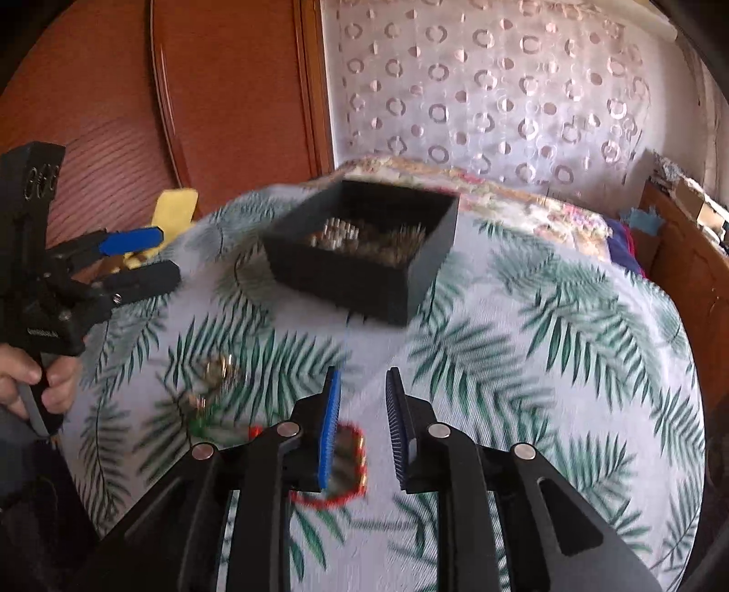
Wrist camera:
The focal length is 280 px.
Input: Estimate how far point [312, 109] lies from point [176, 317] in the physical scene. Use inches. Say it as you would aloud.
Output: fifty-one inches
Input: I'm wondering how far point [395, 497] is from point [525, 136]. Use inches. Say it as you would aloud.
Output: eighty-two inches
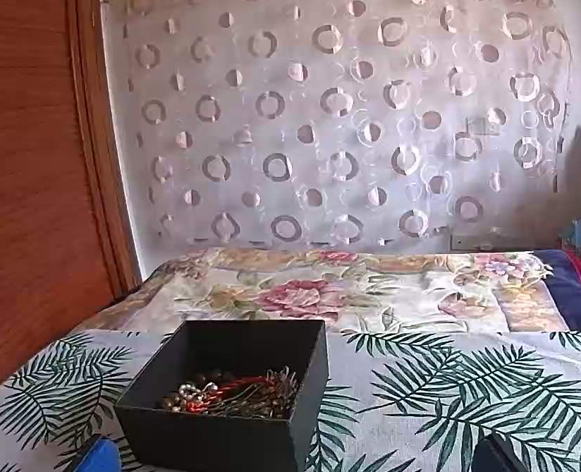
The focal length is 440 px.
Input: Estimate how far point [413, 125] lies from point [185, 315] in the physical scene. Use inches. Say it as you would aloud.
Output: fifty-seven inches
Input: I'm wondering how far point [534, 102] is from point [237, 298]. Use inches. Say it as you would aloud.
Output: sixty-six inches
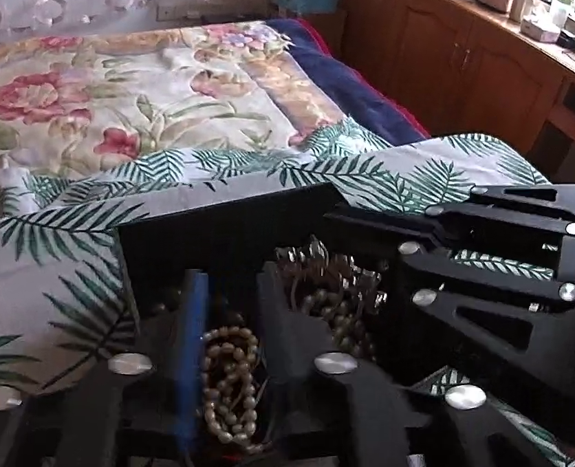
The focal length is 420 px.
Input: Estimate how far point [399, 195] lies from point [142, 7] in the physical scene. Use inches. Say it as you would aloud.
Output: seventy-three inches
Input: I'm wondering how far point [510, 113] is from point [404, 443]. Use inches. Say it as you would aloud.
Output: fifty-seven inches
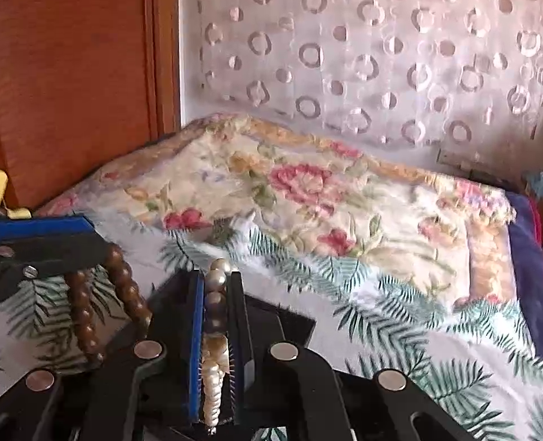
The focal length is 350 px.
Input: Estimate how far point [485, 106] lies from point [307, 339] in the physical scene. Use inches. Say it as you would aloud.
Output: seventy-six inches
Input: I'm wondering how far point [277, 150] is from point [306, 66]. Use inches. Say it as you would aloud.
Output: thirty-five inches
